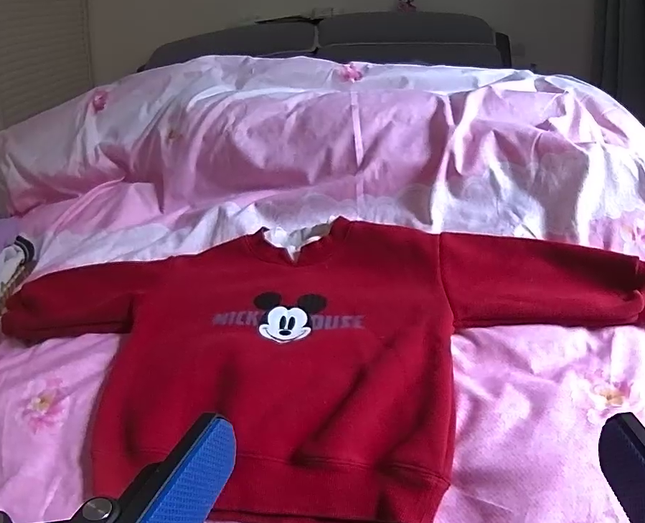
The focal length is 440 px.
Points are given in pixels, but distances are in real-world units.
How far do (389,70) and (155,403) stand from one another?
740 mm

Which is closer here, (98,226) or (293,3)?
(98,226)

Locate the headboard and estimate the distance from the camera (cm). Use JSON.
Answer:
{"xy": [339, 35], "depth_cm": 197.1}

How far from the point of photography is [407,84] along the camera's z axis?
802 mm

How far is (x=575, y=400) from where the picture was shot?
339 mm

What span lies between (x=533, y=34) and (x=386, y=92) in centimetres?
198.0

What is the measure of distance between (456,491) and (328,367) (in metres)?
0.167

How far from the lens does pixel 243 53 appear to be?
1.973 metres

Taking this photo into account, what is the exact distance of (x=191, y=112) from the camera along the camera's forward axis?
2.537ft

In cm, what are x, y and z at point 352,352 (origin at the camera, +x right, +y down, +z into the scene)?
(2.9, 9.0, 43.0)

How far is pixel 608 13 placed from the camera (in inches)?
67.19

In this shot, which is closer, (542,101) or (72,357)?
(72,357)

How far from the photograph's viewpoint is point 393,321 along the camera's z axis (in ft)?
1.517

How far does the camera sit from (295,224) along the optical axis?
66.3cm

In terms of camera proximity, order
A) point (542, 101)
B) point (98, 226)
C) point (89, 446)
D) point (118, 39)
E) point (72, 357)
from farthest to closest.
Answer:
point (118, 39), point (98, 226), point (542, 101), point (72, 357), point (89, 446)

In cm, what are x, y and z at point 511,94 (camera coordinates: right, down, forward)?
(31.6, -29.7, 67.9)

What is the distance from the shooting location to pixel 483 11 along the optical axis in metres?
2.052

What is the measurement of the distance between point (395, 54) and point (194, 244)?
5.356 feet
